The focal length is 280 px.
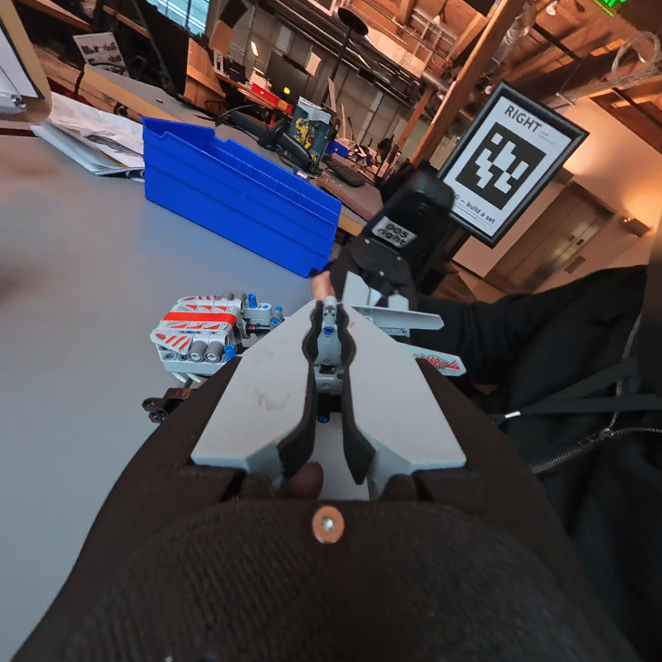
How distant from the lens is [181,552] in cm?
4.6

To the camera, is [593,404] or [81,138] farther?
[81,138]

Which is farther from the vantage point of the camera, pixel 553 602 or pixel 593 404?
pixel 593 404

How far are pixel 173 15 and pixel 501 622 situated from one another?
7505 mm

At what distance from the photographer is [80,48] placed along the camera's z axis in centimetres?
218.6

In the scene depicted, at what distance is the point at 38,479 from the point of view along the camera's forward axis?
0.14m

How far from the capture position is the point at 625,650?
41 mm

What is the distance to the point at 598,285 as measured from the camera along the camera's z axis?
0.35 metres

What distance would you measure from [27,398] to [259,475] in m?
0.19

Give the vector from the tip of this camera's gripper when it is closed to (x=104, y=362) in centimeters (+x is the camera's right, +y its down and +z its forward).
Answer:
(-16.3, 3.7, 4.8)

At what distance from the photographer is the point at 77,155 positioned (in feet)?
1.30

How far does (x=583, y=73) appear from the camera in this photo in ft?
11.89

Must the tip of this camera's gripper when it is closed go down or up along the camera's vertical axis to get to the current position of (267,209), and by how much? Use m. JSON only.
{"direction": "up", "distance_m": 0.160}

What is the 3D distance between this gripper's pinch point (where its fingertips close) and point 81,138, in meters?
0.53

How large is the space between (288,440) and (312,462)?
0.549 feet

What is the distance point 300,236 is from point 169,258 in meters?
0.18

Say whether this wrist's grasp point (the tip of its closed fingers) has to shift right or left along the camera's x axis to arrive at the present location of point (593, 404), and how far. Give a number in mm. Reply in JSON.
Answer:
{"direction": "right", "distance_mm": 238}

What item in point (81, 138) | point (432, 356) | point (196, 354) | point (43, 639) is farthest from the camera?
point (81, 138)

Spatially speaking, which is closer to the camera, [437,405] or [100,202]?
[437,405]

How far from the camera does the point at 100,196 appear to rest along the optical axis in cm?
36.2

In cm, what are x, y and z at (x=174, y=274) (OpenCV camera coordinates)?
(-17.5, -6.3, 31.1)

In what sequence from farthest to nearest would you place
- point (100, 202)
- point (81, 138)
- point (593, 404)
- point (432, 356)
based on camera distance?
point (81, 138)
point (100, 202)
point (593, 404)
point (432, 356)

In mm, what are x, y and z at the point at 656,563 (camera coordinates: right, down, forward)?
(221, 158, 189)

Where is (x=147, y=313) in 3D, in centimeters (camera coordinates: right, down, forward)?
(-16.7, -1.5, 25.1)

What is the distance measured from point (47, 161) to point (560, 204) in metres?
6.58

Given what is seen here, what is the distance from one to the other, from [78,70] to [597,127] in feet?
22.79

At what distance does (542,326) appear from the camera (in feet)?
1.30
